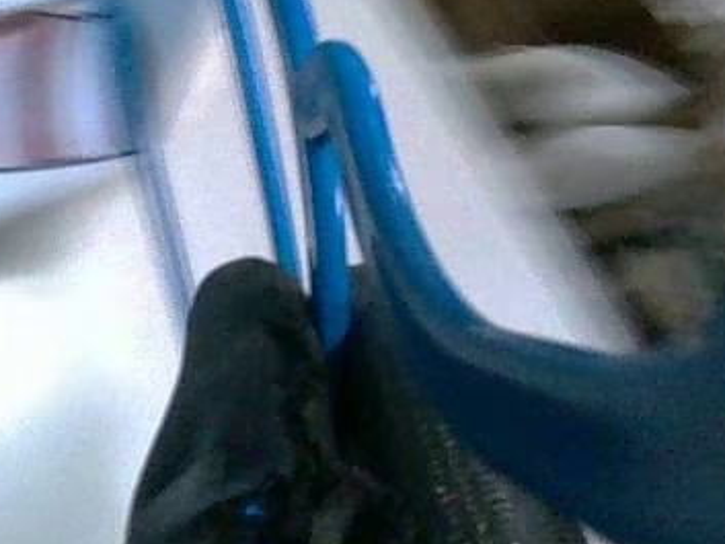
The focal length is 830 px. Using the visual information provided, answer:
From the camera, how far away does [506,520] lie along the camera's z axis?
0.067 meters

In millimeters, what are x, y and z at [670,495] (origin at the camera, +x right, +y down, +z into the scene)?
(23, 17, 66)

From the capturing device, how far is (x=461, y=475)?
67 mm

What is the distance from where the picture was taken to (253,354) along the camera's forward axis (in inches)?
2.80

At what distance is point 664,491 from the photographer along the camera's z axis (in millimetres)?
67

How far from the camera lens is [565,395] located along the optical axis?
6.9 cm

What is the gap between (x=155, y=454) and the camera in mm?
66

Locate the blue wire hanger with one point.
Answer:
[296, 101]

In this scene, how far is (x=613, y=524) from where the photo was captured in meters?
0.068

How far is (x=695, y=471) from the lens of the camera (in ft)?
0.217
